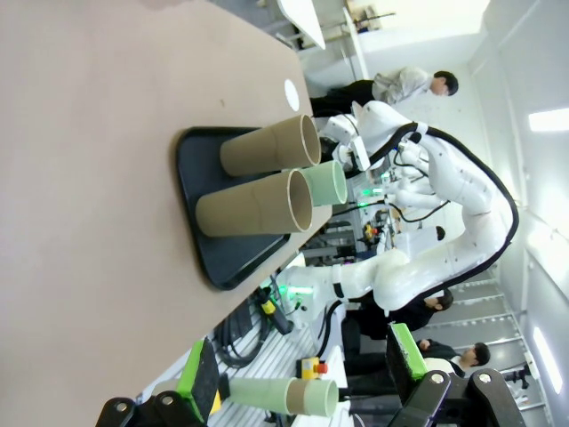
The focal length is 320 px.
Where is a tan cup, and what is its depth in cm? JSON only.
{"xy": [287, 144], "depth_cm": 48.2}
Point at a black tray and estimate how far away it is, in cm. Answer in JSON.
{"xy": [228, 258], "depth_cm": 53.3}
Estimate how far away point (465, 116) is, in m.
4.15
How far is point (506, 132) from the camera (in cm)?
344.2
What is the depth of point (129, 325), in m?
0.33
